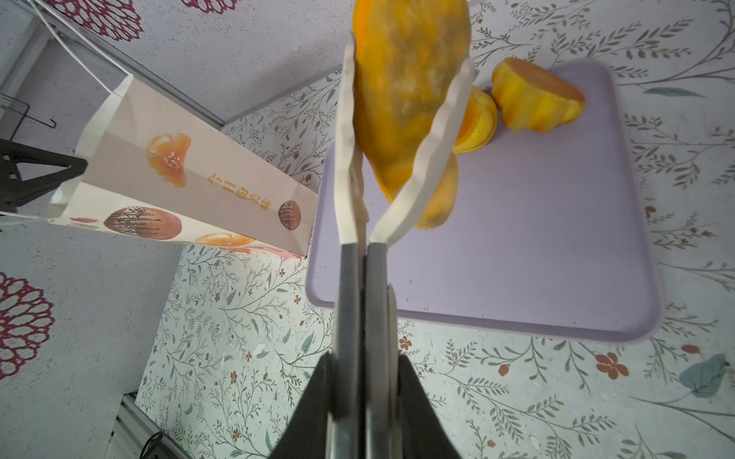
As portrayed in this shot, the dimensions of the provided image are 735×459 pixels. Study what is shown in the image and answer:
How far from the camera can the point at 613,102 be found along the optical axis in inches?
9.95

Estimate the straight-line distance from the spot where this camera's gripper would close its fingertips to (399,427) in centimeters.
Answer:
2.4

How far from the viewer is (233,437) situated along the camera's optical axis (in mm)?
404

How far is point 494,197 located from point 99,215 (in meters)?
0.412

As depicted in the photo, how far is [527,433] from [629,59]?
35.5 cm

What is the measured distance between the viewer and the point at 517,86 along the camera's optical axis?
25.0 cm

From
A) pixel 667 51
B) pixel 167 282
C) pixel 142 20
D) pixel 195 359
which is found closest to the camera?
pixel 667 51

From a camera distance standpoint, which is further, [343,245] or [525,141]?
[525,141]

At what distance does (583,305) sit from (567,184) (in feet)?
0.358

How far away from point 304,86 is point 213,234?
41.5cm

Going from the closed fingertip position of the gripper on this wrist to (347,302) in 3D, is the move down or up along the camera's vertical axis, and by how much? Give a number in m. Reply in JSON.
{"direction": "up", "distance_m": 0.026}

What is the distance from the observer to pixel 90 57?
61.0 cm

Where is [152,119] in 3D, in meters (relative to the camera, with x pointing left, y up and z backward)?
(0.224, 0.102, -0.271)

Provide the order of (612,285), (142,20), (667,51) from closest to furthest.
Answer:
(612,285) → (667,51) → (142,20)

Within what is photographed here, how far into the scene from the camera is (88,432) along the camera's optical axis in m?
0.585

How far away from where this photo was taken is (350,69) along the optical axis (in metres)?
0.113

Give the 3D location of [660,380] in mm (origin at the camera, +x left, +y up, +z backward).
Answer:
(-221, -110, -192)

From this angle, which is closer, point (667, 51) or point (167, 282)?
point (667, 51)

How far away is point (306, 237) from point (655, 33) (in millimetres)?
474

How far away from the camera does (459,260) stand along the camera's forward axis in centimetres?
29.3

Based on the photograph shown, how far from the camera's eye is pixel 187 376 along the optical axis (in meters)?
0.515

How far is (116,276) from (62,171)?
0.426m

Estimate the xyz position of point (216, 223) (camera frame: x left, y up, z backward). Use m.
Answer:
(0.183, 0.000, -0.317)

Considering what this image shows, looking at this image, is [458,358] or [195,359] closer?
[458,358]

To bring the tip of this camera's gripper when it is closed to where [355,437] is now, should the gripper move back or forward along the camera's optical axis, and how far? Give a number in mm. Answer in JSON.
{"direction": "back", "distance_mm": 26}

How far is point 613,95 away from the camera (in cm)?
25.3

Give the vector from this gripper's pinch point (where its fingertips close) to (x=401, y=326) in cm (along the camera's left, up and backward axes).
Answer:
(-4.5, -6.5, -21.5)
